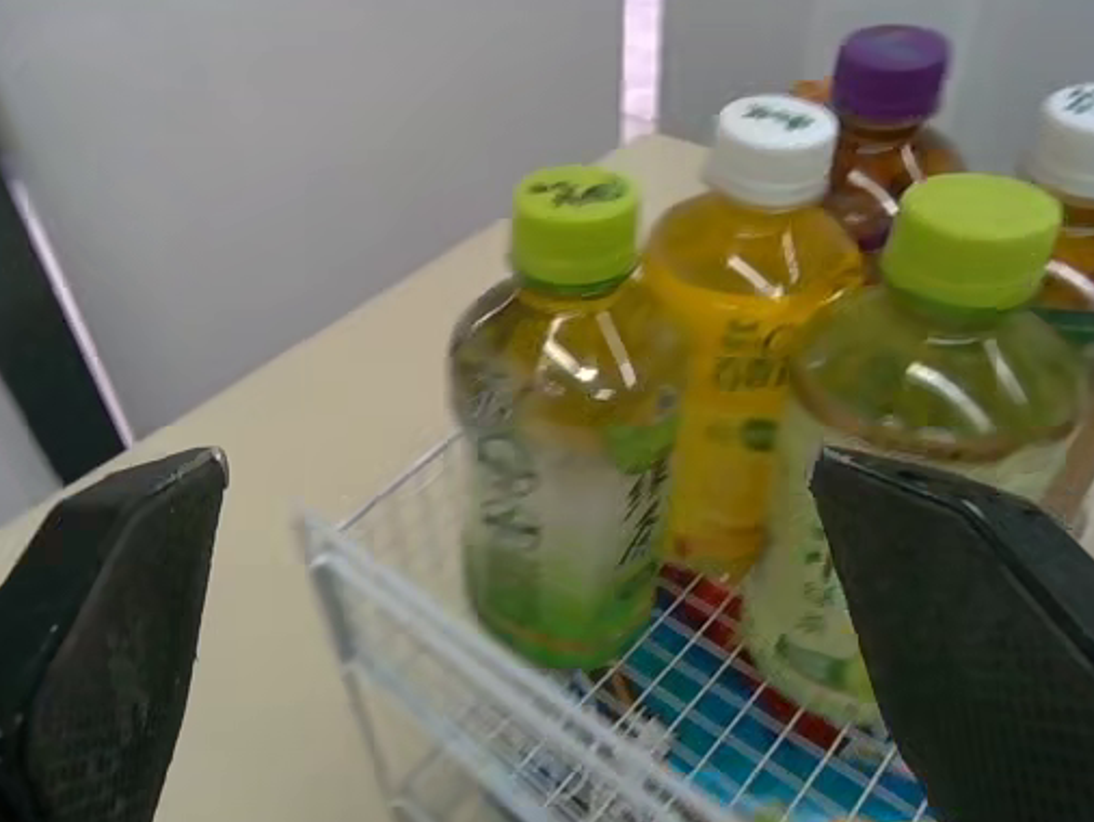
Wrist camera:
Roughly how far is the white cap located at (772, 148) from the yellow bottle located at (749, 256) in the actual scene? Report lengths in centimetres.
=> approx. 3.0 cm
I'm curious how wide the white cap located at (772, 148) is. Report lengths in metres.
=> approx. 0.029 m
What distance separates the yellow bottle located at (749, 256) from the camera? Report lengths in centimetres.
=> approx. 22.6 cm
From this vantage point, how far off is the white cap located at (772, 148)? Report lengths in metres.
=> approx. 0.208 m
